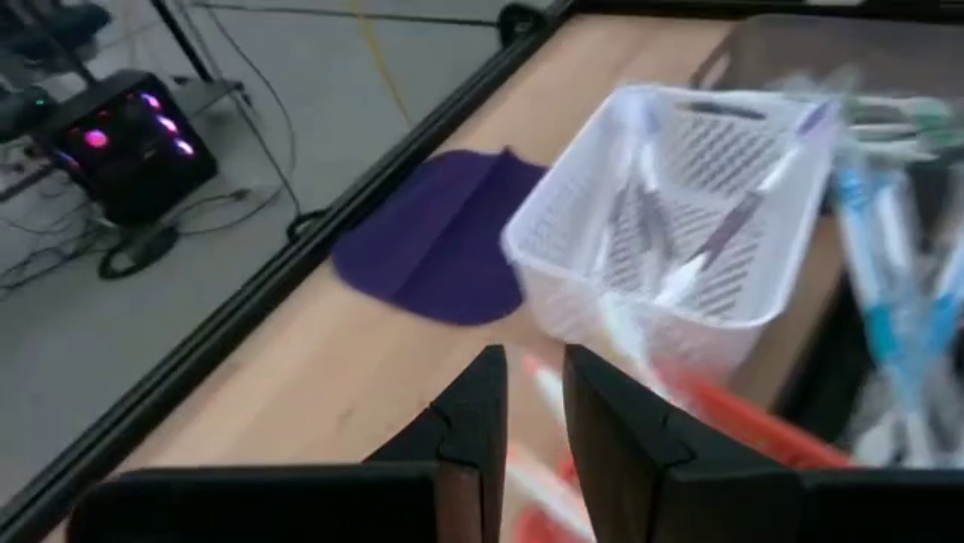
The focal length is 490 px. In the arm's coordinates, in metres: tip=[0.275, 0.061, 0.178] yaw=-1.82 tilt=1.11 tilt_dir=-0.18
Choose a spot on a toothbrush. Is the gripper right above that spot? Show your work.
Toothbrush: pixel (547, 489)
Spot straight below the gripper: (554, 532)
Error right in the image ≈ -0.002 m
Error up in the image ≈ 0.015 m
Image right, in the arm's axes = (cos(yaw), sin(yaw)) = (cos(-1.82), sin(-1.82)) = (-0.247, -0.969)
Image up, in the arm's axes = (-sin(yaw), cos(yaw)) = (0.969, -0.247)
Move = error right * image right + error up * image up = -0.002 * (-0.247, -0.969) + 0.015 * (0.969, -0.247) = (0.015, -0.002) m
Goal = tip + move = (0.275, 0.061) + (0.015, -0.002) = (0.290, 0.059) m
Distance to move = sqrt(0.015^2 + (-0.002)^2) = 0.015 m
Lined up (within 0.02 m)? 0.015 < 0.02, so yes
